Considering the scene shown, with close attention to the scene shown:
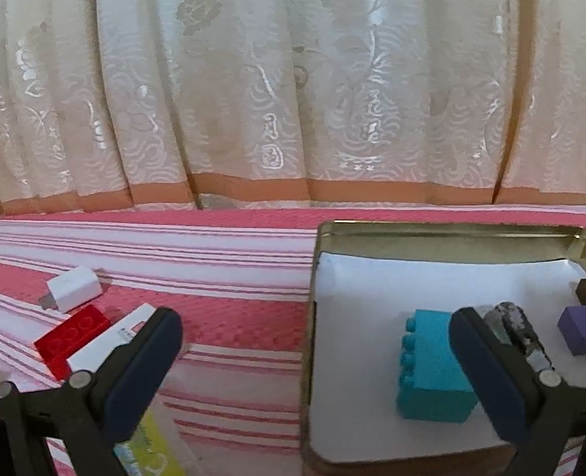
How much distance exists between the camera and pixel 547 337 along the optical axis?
18.1 centimetres

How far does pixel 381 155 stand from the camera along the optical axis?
37.1 centimetres

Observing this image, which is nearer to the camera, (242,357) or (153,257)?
(242,357)

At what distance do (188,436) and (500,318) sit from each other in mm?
202

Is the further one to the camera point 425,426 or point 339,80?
point 339,80

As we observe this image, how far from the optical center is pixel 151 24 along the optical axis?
28.9cm

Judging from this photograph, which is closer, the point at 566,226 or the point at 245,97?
the point at 566,226

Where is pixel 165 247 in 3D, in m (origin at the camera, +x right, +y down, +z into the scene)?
(-0.137, 0.012, 0.328)

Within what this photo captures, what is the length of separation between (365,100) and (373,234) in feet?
0.55

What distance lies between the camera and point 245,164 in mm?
384

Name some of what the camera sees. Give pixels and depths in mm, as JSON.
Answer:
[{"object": "cloth", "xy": [239, 279], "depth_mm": 281}, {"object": "teal brick", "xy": [435, 379], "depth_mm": 139}, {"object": "red brick", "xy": [70, 332], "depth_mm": 188}]

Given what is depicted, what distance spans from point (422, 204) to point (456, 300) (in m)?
0.20

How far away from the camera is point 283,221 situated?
0.37 m

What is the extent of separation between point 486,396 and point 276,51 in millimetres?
343

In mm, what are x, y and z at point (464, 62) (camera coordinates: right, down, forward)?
(204, -209, 306)

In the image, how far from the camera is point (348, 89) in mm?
332

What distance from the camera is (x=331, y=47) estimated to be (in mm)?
310

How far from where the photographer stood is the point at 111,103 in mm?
318
